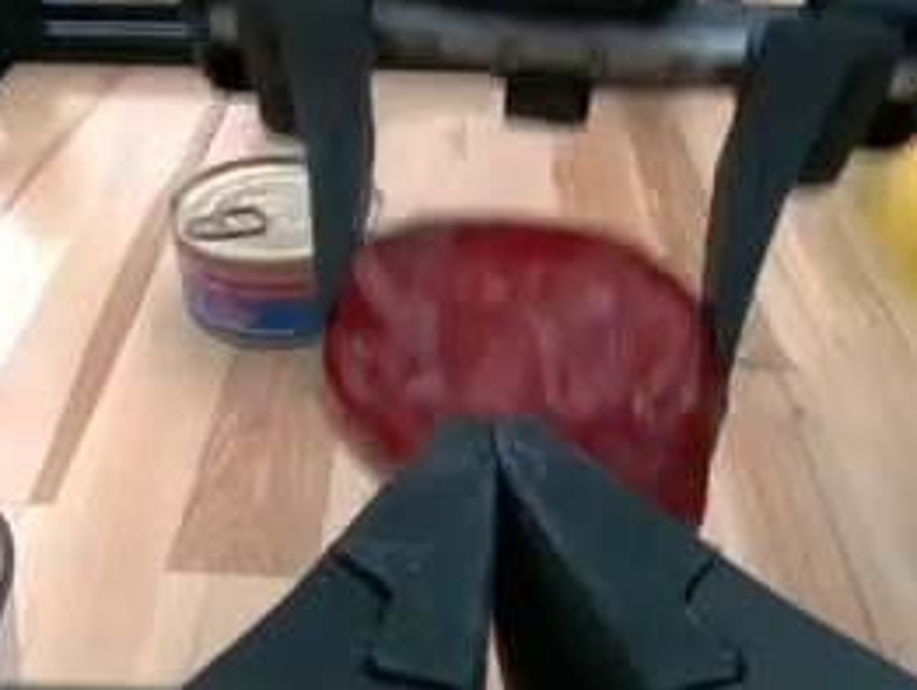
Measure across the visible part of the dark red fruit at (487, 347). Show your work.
Physical size ≈ 7.9 cm
Edges: (332, 317), (724, 395)
Size in the image = √((724 - 332)² + (395 - 317)²) = 400 px
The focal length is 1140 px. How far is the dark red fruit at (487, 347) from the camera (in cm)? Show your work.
Distance = focal length · physical size / size in the image = 1140 · 7.9 / 400 = 22.5 cm
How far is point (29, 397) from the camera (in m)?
0.421
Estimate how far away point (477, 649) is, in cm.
6.4
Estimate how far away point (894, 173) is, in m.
0.492
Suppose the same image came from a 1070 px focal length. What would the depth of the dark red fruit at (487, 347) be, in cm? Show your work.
Distance = focal length · physical size / size in the image = 1070 · 7.9 / 400 = 21.1 cm
